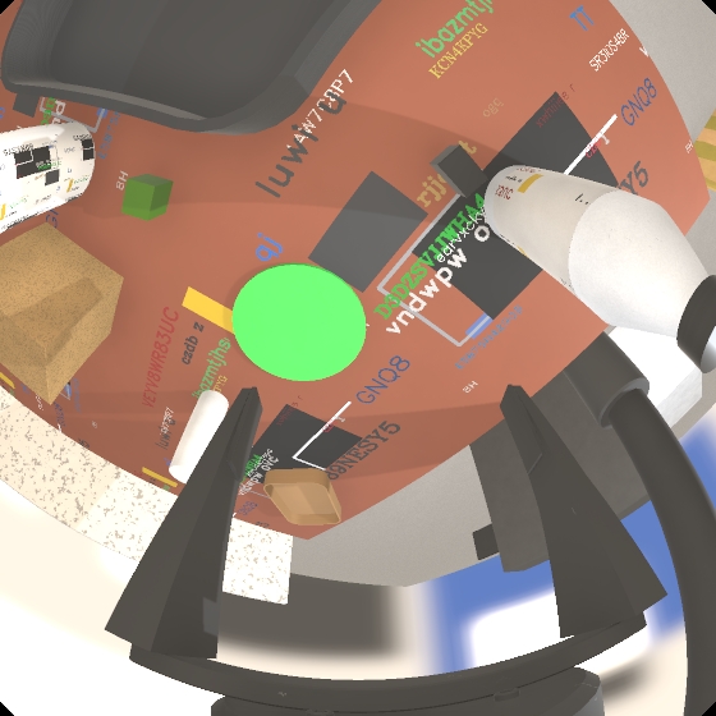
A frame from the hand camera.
Operator: What's the camera depth reading for the block located at x=459, y=170?
Robot: I'd estimate 5.7 inches.
Operator: Which is farther from the spot the photo was taken from, the box located at x=53, y=308 or the tray located at x=303, y=496?
Robot: The tray, by depth.
Operator: Work out how far the cylinder located at x=198, y=434 is from the camera's viewpoint.
Robot: 9.1 inches from the camera.
Operator: What's the front-to-back distance from the bottle located at x=609, y=253 to point x=62, y=394, relative to the camera?
Robot: Looks like 8.0 inches.
Operator: Depth to the cube located at x=146, y=196, please.
Robot: It's about 5.6 inches away.
Operator: Looking at this photo, what's the depth of the coaster located at x=299, y=321?
Robot: The coaster located at x=299, y=321 sits about 8.9 inches away.
Operator: Which one is more distant from the lens: point x=205, y=194 or point x=238, y=261?
Robot: That's point x=238, y=261.
